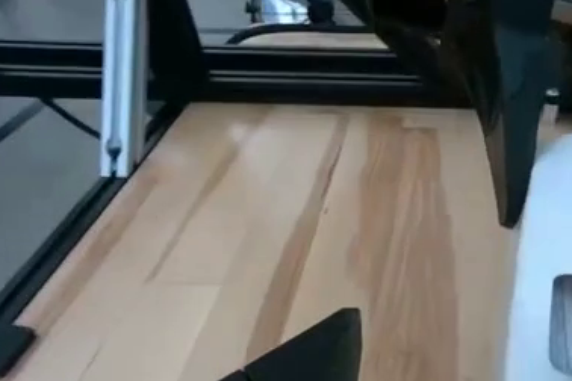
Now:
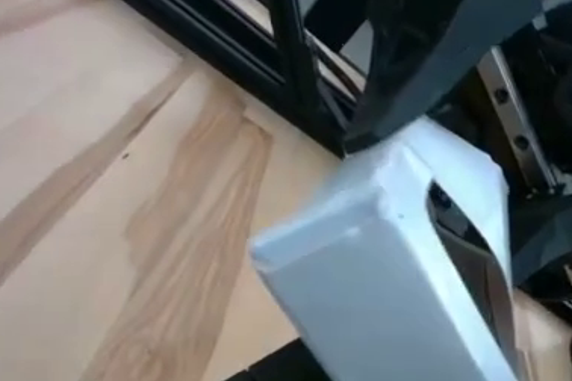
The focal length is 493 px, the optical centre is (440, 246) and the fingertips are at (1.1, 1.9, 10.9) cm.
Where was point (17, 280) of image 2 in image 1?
[290, 332]
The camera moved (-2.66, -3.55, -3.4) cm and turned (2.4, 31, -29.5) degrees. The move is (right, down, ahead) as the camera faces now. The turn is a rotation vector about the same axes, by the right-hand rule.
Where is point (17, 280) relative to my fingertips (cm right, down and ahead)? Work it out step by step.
In image 1: (290, 332)
Lens distortion: small
Without the rotation = (290, 332) rotated by (-2.4, -31, 29.5) degrees = (-141, 182)
Disparity in x = -141 − 17 = -158 px
Pixels from centre = -141 − 440 = -581 px
Depth = (focal length × move right − pixels from centre × move ahead) / disparity = (493 × (-2.66) − (-581) × (-3.4)) / (-158) = (-1311.38 − 1975.4) / (-158) = -3286.78 / (-158) = 20.8 cm
Right of the camera ≈ -18.1 cm
Down from the camera ≈ 1.4 cm
Offset = (right, down, depth) − fingertips = (-18.1, 1.4, 20.8) − (1.1, 1.9, 10.9) = (-19.2, -0.5, 9.9) cm
Between the fingers? no
